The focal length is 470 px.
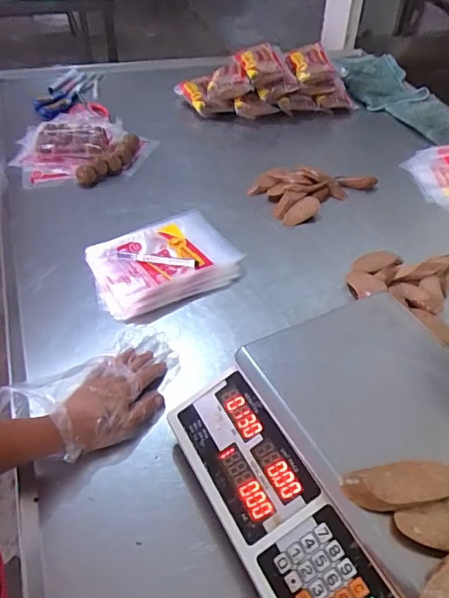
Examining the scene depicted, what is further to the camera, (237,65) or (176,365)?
(237,65)

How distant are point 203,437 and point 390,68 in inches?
51.37

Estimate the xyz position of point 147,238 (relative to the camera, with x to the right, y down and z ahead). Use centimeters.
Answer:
(-12.6, -9.9, 80.4)

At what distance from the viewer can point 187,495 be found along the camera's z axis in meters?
0.52

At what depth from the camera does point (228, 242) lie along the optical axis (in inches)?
32.06

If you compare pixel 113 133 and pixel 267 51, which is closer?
pixel 113 133

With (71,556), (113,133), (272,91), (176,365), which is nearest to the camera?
(71,556)

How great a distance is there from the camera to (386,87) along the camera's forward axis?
1.32 m

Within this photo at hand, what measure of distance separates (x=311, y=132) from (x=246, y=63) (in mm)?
217

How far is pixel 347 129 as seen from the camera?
1.21m

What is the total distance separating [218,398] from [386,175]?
0.74m

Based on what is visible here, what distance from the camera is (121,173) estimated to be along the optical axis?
0.96 m

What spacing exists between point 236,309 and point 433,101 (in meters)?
0.96

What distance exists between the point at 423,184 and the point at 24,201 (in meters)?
0.81

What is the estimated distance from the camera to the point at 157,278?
2.438 feet

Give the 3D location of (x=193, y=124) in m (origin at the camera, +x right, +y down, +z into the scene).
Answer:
(-0.072, -0.416, 1.179)

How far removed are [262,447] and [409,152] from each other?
886 mm

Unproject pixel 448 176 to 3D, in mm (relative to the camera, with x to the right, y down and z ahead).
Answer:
(493, -269, 1032)

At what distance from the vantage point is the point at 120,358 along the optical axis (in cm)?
61.7

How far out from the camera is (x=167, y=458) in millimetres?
543

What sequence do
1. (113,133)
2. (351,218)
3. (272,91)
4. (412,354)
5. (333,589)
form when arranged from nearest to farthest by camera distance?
(333,589) < (412,354) < (351,218) < (113,133) < (272,91)

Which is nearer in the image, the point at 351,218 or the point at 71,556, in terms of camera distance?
the point at 71,556

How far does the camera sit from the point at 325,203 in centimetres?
93.6
